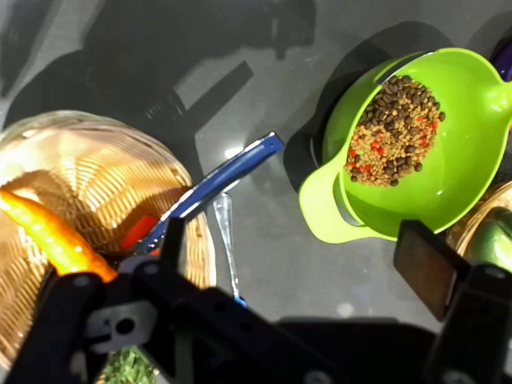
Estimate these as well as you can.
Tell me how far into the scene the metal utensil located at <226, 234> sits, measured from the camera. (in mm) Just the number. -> 438
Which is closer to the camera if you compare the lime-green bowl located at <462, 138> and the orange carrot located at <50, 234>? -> orange carrot
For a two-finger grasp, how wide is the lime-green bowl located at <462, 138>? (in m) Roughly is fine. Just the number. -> 0.19
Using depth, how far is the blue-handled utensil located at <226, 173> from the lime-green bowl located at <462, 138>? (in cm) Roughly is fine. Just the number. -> 32
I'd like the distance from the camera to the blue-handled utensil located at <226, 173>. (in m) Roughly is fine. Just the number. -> 0.26
